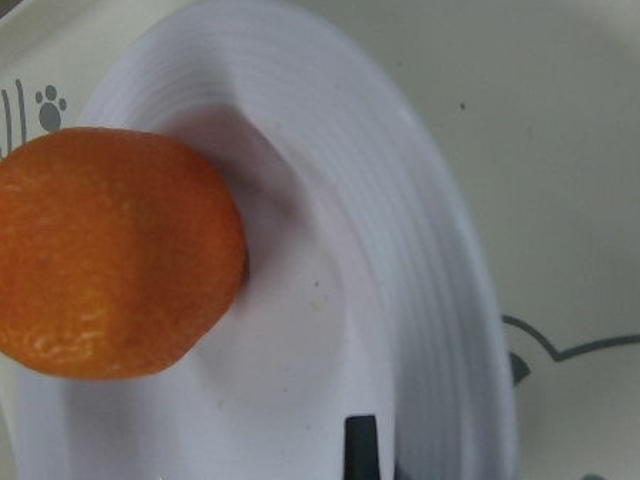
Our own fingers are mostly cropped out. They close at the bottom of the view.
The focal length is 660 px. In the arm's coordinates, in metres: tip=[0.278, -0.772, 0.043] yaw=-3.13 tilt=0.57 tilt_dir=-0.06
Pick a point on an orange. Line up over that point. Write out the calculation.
Orange: at (100, 242)
Where the gripper would land: (403, 459)
Error right in the picture ≈ -0.057 m
Error up in the picture ≈ 0.055 m
Picture right, in the arm's axes = (cos(yaw), sin(yaw)) = (cos(-3.13), sin(-3.13)) = (-1.000, -0.012)
Picture up, in the arm's axes = (-sin(yaw), cos(yaw)) = (0.012, -1.000)
Move = error right * picture right + error up * picture up = -0.057 * (-1.000, -0.012) + 0.055 * (0.012, -1.000) = (0.058, -0.054) m
Goal = tip + move = (0.278, -0.772) + (0.058, -0.054) = (0.336, -0.826) m
Distance to move = sqrt(0.058^2 + (-0.054)^2) = 0.079 m
Lined up before the move (within 0.02 m)? 0.079 >= 0.02, so no
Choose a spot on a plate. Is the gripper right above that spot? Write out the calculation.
Plate: at (367, 309)
Where the gripper would land: (403, 459)
Error right in the picture ≈ -0.022 m
Error up in the picture ≈ 0.031 m
Picture right, in the arm's axes = (cos(yaw), sin(yaw)) = (cos(-3.13), sin(-3.13)) = (-1.000, -0.012)
Picture up, in the arm's axes = (-sin(yaw), cos(yaw)) = (0.012, -1.000)
Move = error right * picture right + error up * picture up = -0.022 * (-1.000, -0.012) + 0.031 * (0.012, -1.000) = (0.022, -0.031) m
Goal = tip + move = (0.278, -0.772) + (0.022, -0.031) = (0.300, -0.803) m
Distance to move = sqrt(0.022^2 + (-0.031)^2) = 0.038 m
Lined up (within 0.02 m)? 0.038 >= 0.02, so no
